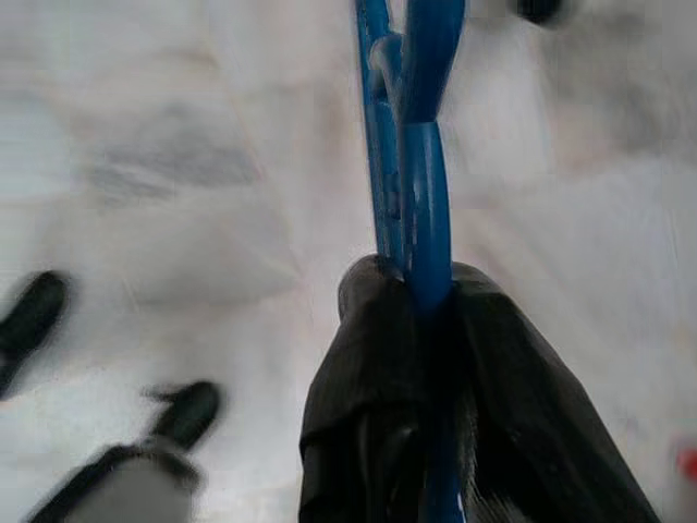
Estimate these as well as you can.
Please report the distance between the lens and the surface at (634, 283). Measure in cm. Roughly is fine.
79 centimetres
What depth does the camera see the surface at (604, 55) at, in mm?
825 millimetres
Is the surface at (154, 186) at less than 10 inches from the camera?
nope
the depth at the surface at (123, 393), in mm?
609 millimetres
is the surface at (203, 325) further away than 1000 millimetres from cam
nope
